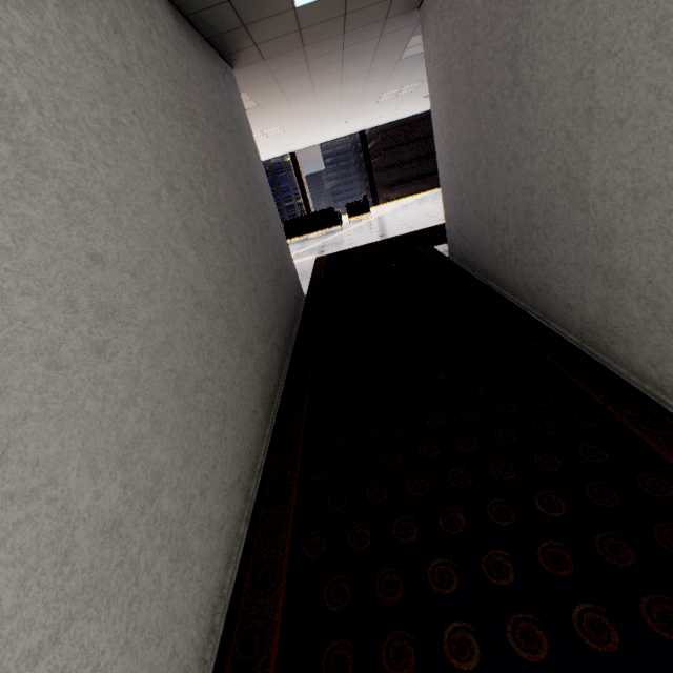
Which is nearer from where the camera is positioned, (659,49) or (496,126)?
(659,49)

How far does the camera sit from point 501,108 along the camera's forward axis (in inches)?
106

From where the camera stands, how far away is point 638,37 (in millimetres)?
1454

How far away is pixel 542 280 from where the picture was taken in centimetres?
269

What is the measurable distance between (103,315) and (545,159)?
2.74 m

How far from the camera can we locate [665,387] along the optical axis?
176 cm

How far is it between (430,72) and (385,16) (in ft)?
2.54

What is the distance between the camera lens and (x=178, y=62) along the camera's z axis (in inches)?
95.0

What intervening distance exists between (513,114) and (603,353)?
1860 mm

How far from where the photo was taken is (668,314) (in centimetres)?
164

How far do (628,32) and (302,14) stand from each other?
299 centimetres

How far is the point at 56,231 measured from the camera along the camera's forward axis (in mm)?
1064

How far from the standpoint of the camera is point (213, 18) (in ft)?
9.55

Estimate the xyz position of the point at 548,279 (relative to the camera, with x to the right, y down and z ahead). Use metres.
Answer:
(1.64, -0.44, 2.60)

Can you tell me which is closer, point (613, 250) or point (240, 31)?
point (613, 250)

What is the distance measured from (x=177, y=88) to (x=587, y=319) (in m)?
3.17

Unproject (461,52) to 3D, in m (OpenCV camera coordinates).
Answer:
(1.16, -2.65, 3.13)

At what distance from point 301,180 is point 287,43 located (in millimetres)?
11332

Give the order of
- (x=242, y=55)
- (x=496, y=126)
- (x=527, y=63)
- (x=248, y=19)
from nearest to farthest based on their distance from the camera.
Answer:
(x=527, y=63) → (x=496, y=126) → (x=248, y=19) → (x=242, y=55)

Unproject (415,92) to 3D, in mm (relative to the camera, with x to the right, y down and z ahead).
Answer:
(2103, -6477, 8914)

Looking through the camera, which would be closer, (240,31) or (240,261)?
(240,261)

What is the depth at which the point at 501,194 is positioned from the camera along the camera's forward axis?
3027 mm

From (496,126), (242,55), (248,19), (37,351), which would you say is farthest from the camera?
(242,55)
